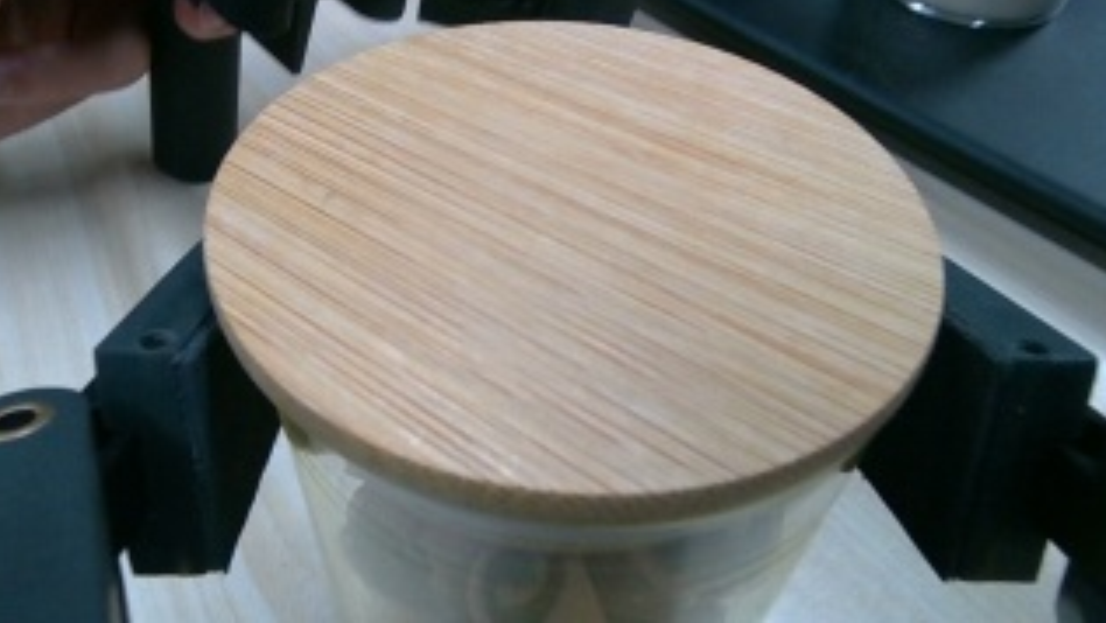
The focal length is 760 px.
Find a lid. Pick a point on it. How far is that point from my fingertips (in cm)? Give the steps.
Where the fingertips would meet: pixel (539, 263), depth: about 11.2 cm
Lid: pixel (572, 260), depth: about 6.1 cm
Ahead = object depth - fingertip depth = 6.1 - 11.2 = -5.1 cm
Right of the fingertips: about -0.1 cm
Down from the fingertips: about -0.4 cm
Total distance = sqrt(ahead^2 + right^2 + down^2) = sqrt((-5.1)^2 + (-0.1)^2 + (-0.4)^2) = 5.1 cm
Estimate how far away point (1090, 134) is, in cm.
21.8
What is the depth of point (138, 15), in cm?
19.4
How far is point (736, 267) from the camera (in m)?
0.061
